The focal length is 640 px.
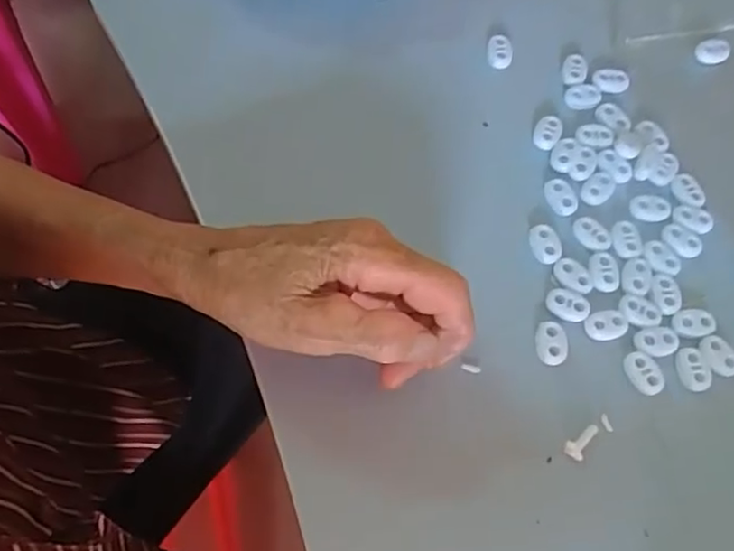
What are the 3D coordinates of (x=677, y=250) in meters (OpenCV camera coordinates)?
(0.167, -0.013, 0.351)

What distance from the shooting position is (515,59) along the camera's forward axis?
39.9 centimetres

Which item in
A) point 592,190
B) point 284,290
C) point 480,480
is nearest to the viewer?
point 284,290

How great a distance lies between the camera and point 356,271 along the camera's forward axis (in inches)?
10.38

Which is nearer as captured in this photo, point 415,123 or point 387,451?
point 387,451

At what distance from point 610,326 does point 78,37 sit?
4.790 feet

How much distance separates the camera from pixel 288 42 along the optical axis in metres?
0.394

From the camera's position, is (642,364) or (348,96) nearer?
(642,364)

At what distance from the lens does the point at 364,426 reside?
0.982 feet

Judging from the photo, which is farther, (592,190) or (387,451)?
(592,190)

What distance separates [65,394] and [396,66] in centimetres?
30.5

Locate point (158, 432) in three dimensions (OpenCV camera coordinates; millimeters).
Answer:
(-146, 109, 438)

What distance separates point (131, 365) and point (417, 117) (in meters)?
0.269

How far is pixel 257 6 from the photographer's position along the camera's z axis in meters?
0.386

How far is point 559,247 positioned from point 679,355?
0.080 meters

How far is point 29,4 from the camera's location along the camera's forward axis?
136.8 centimetres

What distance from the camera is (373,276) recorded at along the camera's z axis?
0.872 feet

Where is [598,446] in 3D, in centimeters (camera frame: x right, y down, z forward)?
(10.9, 8.1, 30.4)

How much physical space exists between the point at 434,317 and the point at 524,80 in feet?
0.627

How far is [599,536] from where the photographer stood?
0.941 feet

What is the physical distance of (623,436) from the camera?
0.307 metres

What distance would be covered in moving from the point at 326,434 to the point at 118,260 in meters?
0.124

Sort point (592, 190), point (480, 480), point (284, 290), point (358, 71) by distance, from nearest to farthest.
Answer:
1. point (284, 290)
2. point (480, 480)
3. point (592, 190)
4. point (358, 71)
